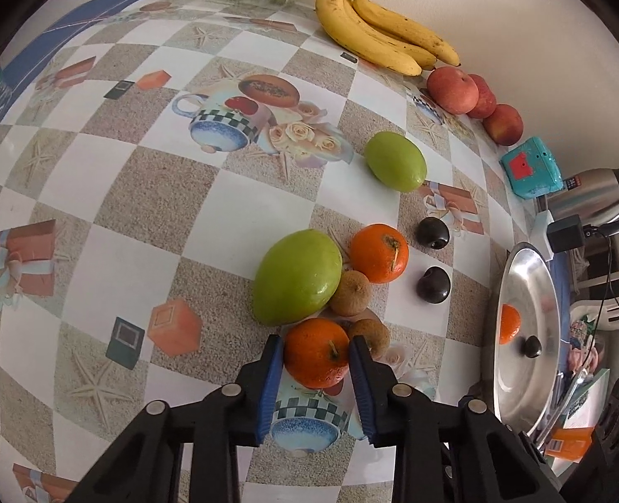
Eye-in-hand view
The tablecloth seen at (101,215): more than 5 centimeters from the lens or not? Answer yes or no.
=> yes
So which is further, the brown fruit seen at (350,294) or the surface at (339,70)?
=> the surface at (339,70)
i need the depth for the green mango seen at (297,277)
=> 11.5 centimeters
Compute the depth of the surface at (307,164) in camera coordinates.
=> 17.4 centimeters
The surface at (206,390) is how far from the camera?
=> 11.3 centimeters
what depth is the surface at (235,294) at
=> 13.4 centimeters
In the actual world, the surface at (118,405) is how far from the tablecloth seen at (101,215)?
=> 11.2 centimeters
